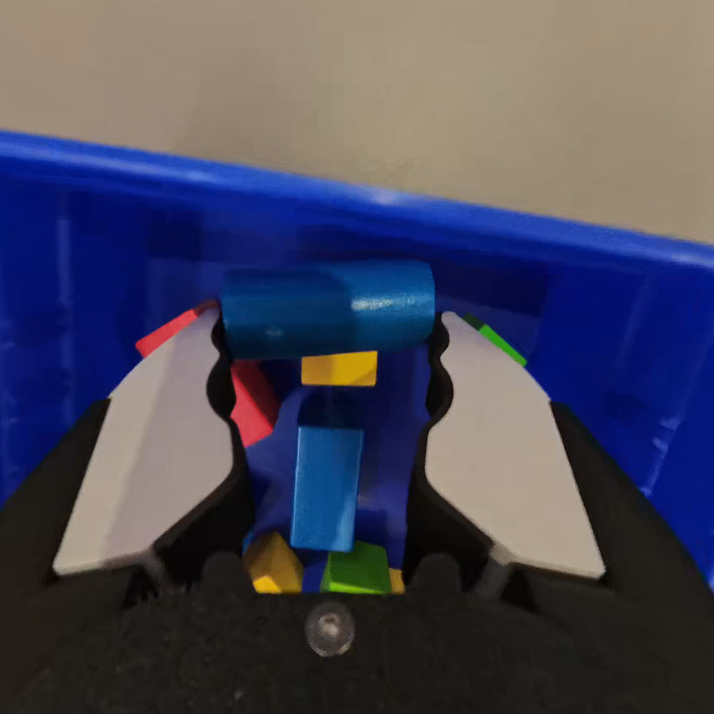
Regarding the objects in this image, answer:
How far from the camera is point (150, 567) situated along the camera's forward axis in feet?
0.20

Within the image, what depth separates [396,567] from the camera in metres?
0.23

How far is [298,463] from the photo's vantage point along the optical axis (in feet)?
0.58

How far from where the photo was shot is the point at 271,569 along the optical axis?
198mm

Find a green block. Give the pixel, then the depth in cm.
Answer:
(357, 569), 20.7 cm

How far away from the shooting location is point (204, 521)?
66mm

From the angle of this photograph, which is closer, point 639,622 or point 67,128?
point 639,622

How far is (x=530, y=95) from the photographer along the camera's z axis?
0.557 feet

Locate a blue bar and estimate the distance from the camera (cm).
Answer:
(325, 485), 18.0 cm

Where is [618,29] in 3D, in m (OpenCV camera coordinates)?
(0.103, -0.130, 0.164)

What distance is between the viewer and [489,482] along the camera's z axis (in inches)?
2.90

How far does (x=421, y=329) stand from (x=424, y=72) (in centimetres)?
11.6

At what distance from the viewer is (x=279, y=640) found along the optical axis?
0.159 feet

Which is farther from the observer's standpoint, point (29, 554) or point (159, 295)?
point (159, 295)

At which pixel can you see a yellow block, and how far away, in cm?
(338, 368), 16.6 cm

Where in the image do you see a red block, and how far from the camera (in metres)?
(251, 400), 0.168 metres

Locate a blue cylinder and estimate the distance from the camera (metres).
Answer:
(327, 314), 0.117 metres

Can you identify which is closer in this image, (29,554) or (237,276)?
(29,554)

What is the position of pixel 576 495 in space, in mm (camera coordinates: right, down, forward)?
(37, 24, 73)

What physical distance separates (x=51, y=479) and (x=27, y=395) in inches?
3.05

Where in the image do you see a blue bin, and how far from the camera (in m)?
[638,332], 0.143 m

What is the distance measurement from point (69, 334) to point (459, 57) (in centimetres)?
18.4

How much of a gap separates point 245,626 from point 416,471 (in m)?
0.04
